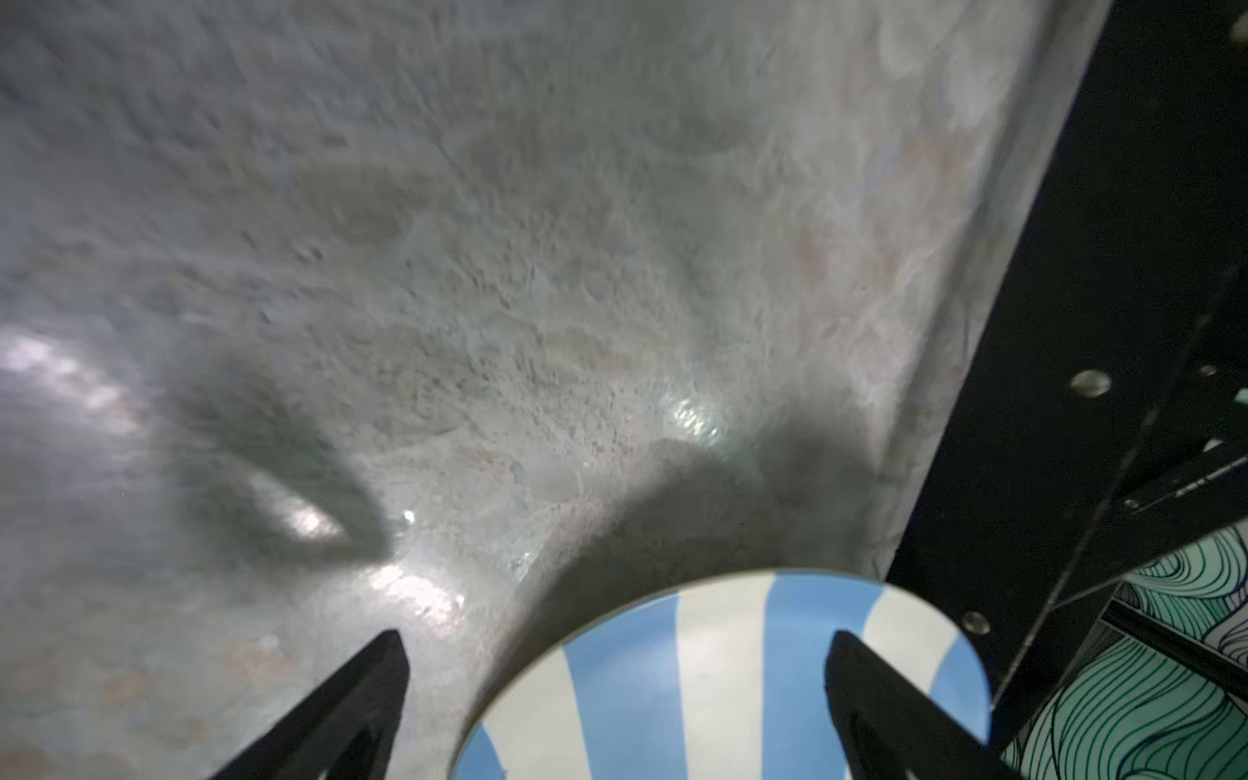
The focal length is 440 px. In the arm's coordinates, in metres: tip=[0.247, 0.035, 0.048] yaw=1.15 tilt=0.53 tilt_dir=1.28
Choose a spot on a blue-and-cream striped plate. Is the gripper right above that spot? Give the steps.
Blue-and-cream striped plate: pixel (682, 691)
Where the gripper would land: (548, 533)
Offset right in the picture ≈ 0.034 m
Offset up in the picture ≈ -0.059 m
Picture right, in the arm's axes = (cos(yaw), sin(yaw)) = (cos(1.15), sin(1.15)) = (0.408, 0.913)
Picture up, in the arm's axes = (-sin(yaw), cos(yaw)) = (-0.913, 0.408)
Move = offset right × picture right + offset up × picture up = 0.034 × (0.408, 0.913) + (-0.059) × (-0.913, 0.408) = (0.068, 0.007) m
Goal = tip + move = (0.247, 0.035) + (0.068, 0.007) = (0.315, 0.042) m
Length of the move = √(0.068² + 0.007²) = 0.068 m
Lined up (within 0.02 m)? 0.068 ≥ 0.02, so no
